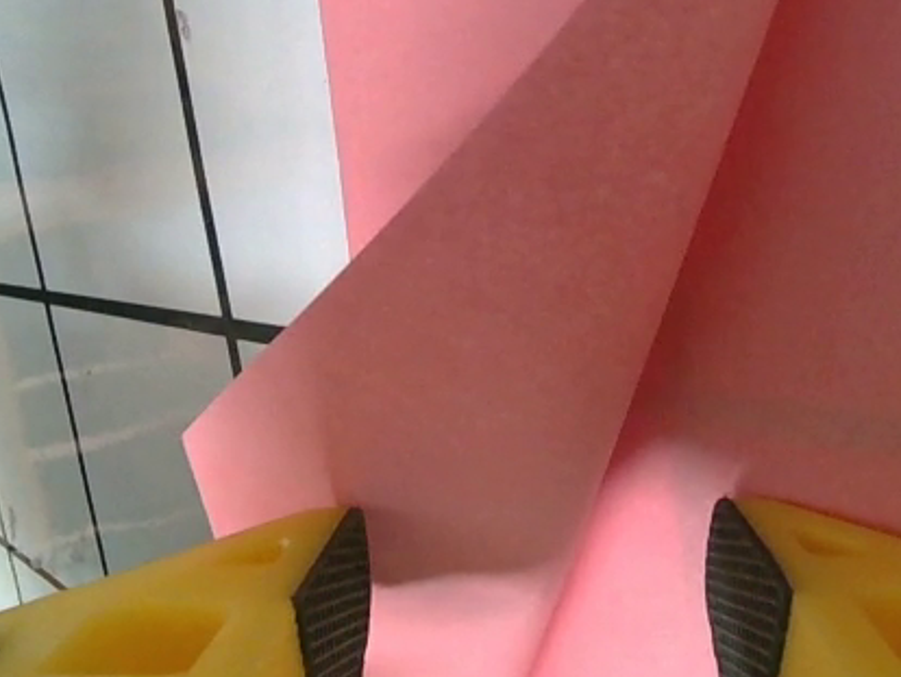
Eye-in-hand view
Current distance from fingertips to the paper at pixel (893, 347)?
Close to 4.3 cm.

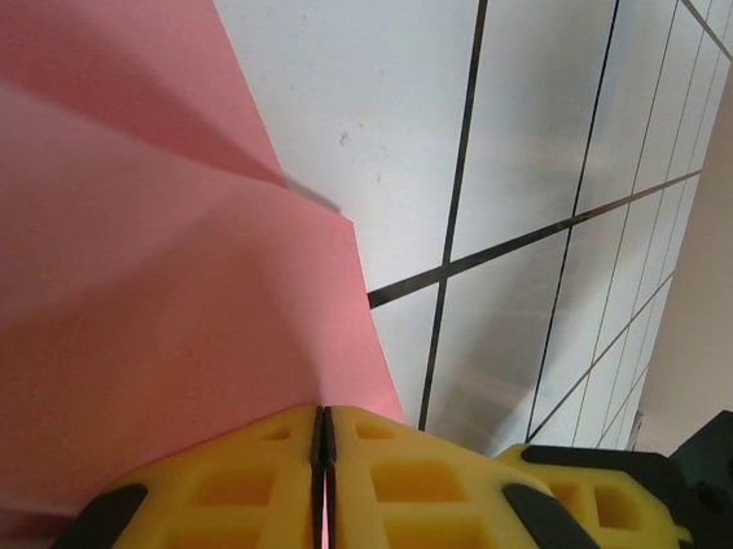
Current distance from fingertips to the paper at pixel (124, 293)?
Close to 5.0 cm.

